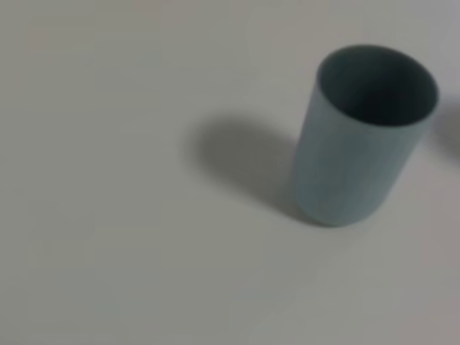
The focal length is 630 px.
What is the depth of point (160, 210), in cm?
38.8
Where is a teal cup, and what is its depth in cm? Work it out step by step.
Position in the image: (374, 99)
Endpoints: (340, 225), (388, 48)
Size in pixels = √((388 − 340)² + (225 − 48)²) = 183 px
True size ≈ 10.2 cm
Distance = focal length × true size / size in pixels = 630 × 10.2 / 183 = 35.1 cm
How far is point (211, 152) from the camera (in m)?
0.420
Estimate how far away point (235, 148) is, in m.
0.423
